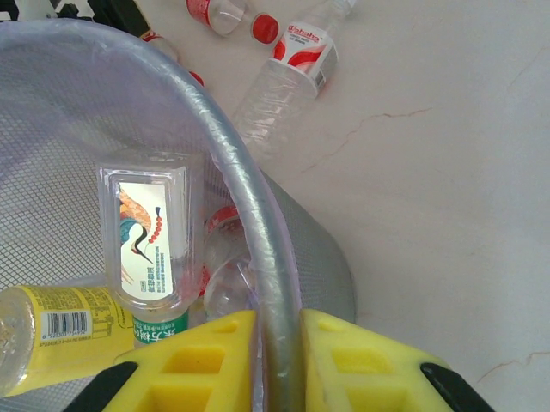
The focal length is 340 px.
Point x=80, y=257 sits 0.26m from the camera.
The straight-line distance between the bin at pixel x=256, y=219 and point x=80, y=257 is 0.22m.
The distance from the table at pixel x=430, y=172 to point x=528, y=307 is 0.15m.
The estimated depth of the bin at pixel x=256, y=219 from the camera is 0.09m.
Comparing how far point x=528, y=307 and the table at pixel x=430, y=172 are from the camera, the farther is the table at pixel x=430, y=172.
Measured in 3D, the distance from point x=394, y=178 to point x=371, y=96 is 0.10m.
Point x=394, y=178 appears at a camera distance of 0.35m.
